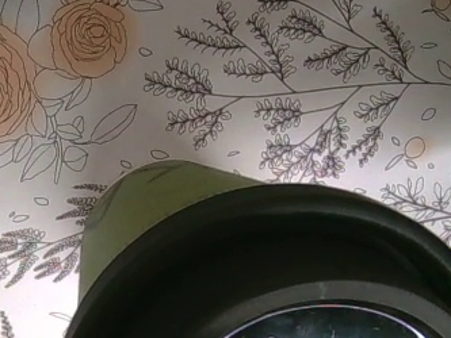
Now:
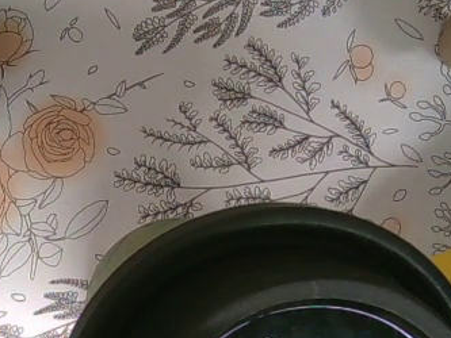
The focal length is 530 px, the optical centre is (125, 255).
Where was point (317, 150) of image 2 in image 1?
[353, 62]
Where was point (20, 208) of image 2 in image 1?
[46, 109]
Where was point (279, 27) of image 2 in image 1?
out of view
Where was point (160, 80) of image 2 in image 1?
out of view
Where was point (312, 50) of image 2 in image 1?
out of view
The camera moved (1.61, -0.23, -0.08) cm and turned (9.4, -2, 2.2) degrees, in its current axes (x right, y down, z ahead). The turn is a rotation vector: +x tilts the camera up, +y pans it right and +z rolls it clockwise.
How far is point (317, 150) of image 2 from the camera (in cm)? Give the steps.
In image 1: (353, 62)
Lens distortion: small
Without the rotation = (353, 62) rotated by (-9.4, 2, -2.2) degrees = (358, 145)
Disparity in x = 358 − 317 = 41 px
Pixels from centre = 358 − 125 = 233 px
Depth = (focal length × move right − pixels from centre × move ahead) / disparity = (530 × 1.61 − 233 × (-0.08)) / 41 = (853.3 − (-18.64)) / 41 = 871.94 / 41 = 21.3 cm
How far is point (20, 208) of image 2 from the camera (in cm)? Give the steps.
In image 1: (46, 109)
Lens distortion: small
Without the rotation = (46, 109) rotated by (-9.4, 2, -2.2) degrees = (63, 202)
Disparity in x = 63 − 20 = 43 px
Pixels from centre = 63 − 125 = -62 px
Depth = (focal length × move right − pixels from centre × move ahead) / disparity = (530 × 1.61 − (-62) × (-0.08)) / 43 = (853.3 − 4.96) / 43 = 848.34 / 43 = 19.7 cm
